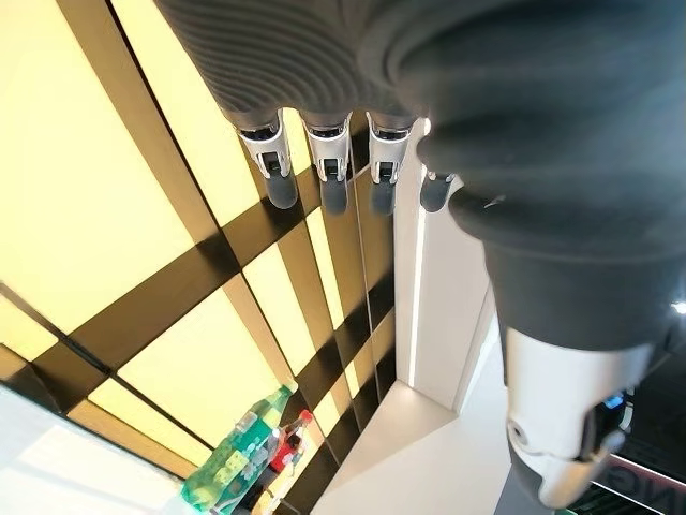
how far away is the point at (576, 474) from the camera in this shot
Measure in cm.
11.7cm
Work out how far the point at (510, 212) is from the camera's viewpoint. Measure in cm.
6.4cm
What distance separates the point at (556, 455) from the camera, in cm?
11.3cm
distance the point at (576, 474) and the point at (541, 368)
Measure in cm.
5.8cm
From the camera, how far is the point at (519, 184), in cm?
5.8cm
